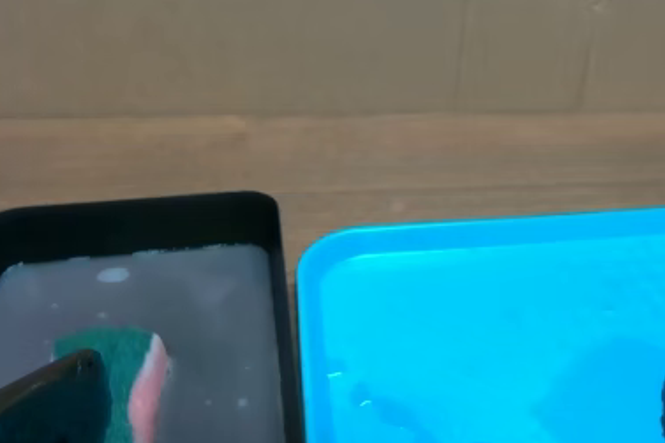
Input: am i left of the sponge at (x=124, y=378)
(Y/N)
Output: N
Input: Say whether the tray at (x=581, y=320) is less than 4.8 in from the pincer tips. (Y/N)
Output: N
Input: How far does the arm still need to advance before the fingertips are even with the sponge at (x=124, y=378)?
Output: 12.6 cm
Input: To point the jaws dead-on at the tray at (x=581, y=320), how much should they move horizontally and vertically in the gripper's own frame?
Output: right 11.8 cm, down 16.0 cm
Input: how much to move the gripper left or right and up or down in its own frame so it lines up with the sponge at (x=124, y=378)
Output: left 12.3 cm, down 12.8 cm
